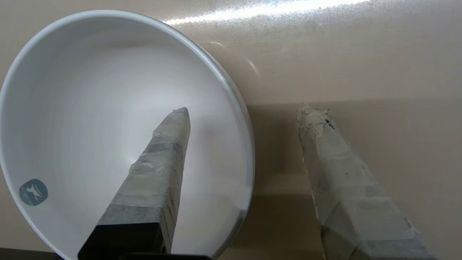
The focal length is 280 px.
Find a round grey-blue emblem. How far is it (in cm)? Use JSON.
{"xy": [33, 192], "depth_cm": 12.7}
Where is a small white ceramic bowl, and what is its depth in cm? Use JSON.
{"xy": [86, 117], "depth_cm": 14.3}
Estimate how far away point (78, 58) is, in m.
0.125
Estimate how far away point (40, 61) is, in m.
0.117
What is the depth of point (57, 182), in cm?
13.6
